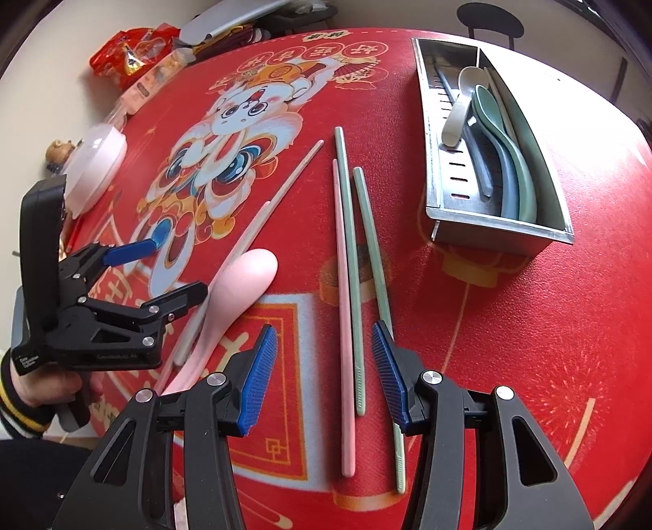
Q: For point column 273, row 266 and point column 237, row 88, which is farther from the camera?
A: Point column 237, row 88.
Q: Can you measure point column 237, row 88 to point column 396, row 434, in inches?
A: Around 18 inches, point to point.
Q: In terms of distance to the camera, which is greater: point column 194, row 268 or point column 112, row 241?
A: Point column 112, row 241, it's more distant.
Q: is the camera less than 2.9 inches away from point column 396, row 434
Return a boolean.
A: False
